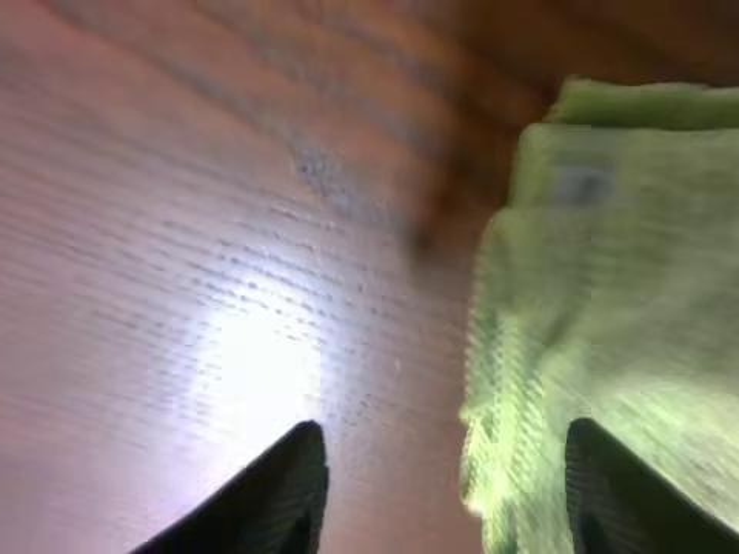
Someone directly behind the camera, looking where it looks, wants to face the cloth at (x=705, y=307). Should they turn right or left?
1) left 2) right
2)

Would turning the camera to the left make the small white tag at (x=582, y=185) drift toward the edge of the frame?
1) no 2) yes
2)

